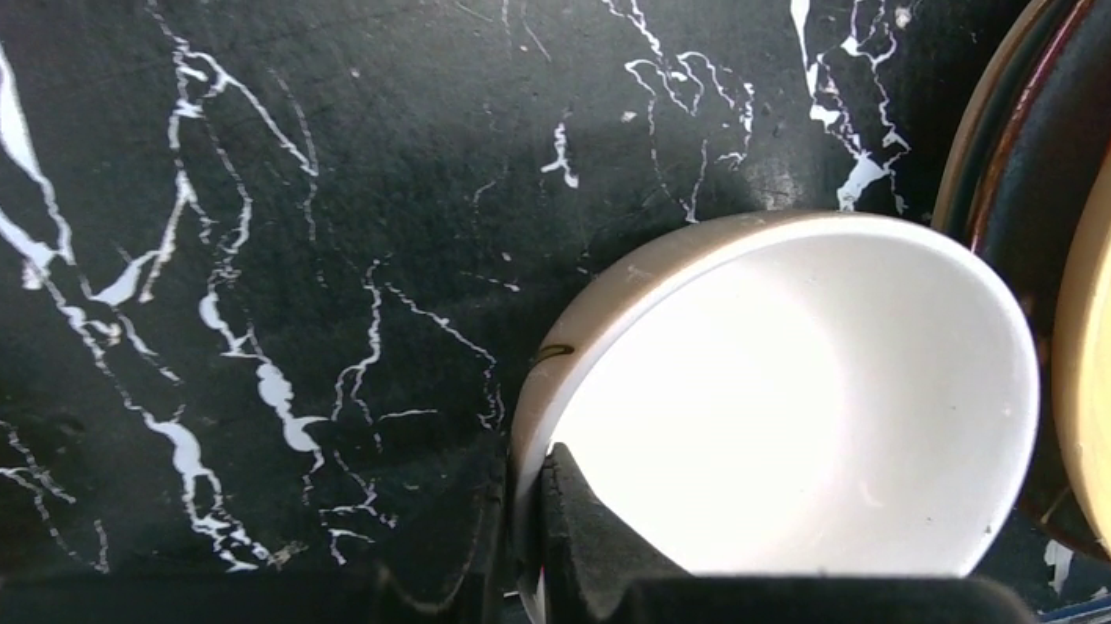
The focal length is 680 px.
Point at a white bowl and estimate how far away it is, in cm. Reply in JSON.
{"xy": [780, 386], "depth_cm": 16.1}
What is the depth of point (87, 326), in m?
0.180
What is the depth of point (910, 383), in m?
0.148
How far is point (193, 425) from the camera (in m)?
0.193
